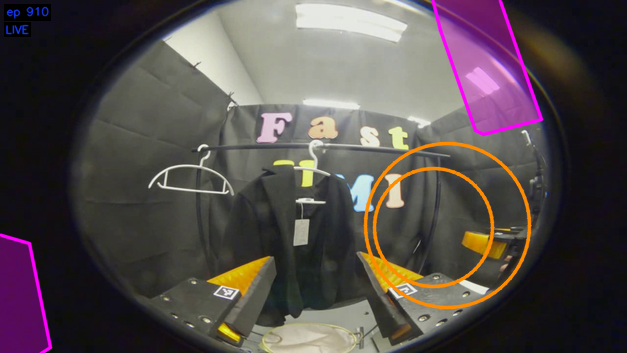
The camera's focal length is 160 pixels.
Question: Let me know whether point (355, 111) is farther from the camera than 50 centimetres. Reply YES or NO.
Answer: YES

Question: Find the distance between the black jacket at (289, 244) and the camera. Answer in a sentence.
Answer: The black jacket at (289, 244) has a depth from the camera of 30.6 centimetres.

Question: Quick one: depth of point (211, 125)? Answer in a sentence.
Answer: The photo places point (211, 125) at a depth of 100.6 centimetres.

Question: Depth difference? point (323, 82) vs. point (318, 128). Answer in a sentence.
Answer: The distance from the camera to point (323, 82) exceeds that to point (318, 128) by 104.7 centimetres.

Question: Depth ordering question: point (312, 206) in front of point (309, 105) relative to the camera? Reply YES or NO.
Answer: YES

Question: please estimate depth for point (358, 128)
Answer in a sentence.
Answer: Point (358, 128) sits 110.1 centimetres from the camera.

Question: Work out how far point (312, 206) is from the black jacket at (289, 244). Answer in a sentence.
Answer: Measured in 3D, the distance from point (312, 206) to the black jacket at (289, 244) is 18.6 centimetres.

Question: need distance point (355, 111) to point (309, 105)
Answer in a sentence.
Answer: distance from point (355, 111) to point (309, 105) is roughly 40.4 centimetres

